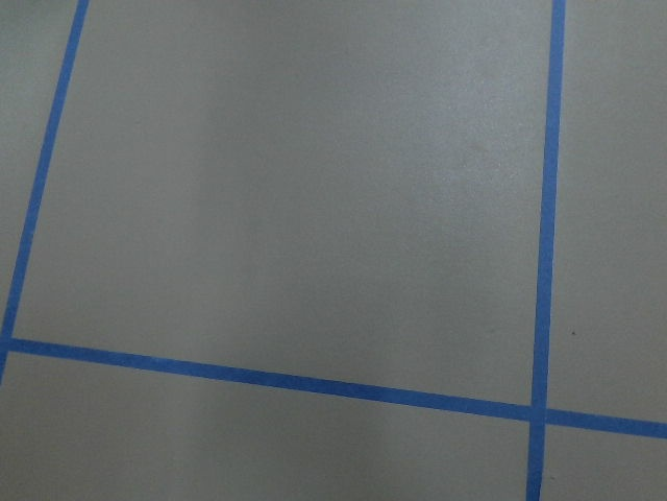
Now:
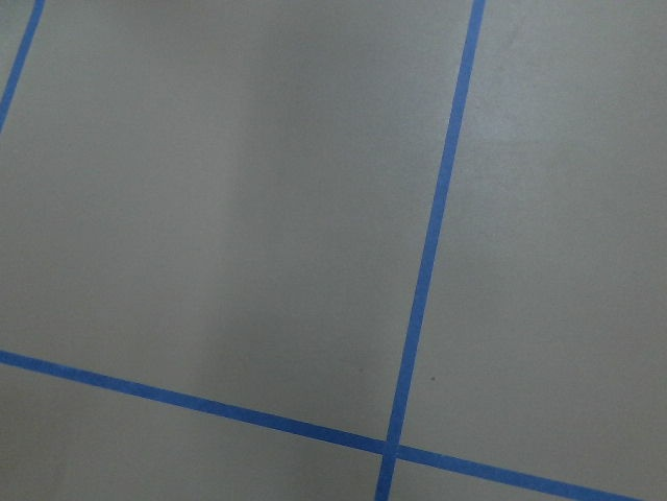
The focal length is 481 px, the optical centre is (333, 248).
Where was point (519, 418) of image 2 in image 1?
out of view
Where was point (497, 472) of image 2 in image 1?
[659, 427]
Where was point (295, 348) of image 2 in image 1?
[417, 314]
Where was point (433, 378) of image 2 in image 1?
[573, 332]
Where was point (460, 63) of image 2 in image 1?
out of view
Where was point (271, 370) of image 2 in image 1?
[393, 340]
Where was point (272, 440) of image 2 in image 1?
[404, 418]
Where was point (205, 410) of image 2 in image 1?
[325, 392]
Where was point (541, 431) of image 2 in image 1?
out of view
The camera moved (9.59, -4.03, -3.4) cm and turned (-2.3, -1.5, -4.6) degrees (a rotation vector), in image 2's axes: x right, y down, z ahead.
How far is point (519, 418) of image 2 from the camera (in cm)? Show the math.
Match in image 1: out of view, so can't triangulate
Depth by eye ~ 35.8 cm
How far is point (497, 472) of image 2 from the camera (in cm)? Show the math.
Match in image 1: (659, 427)
Lens distortion: small
Without the rotation = (659, 427) rotated by (2.3, 1.5, 4.6) degrees = (658, 434)
Disparity in x = 658 - 497 = 161 px
Pixels from centre = 658 - 333 = 325 px
Depth = (focal length * move right - pixels from centre * move ahead) / disparity = (481 * 9.59 - 325 * (-3.4)) / 161 = (4612.79 - (-1105)) / 161 = 5717.79 / 161 = 35.5 cm
